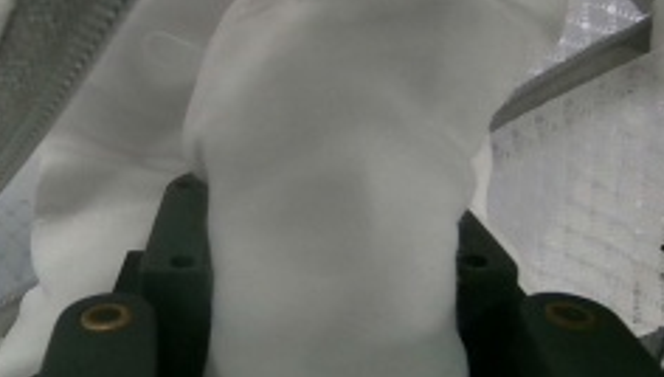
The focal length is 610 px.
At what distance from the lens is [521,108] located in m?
0.190

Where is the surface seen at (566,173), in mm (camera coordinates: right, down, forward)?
(67, -5, 188)

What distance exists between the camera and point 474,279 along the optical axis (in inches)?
3.09

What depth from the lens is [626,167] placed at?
18.0 centimetres

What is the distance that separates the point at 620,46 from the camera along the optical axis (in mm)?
169

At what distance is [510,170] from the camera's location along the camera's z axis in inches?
7.68

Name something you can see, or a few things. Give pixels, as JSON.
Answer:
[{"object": "grey zipper", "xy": [66, 23]}]

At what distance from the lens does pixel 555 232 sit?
193mm

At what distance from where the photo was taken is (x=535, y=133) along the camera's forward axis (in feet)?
0.622

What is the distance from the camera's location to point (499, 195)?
0.198m
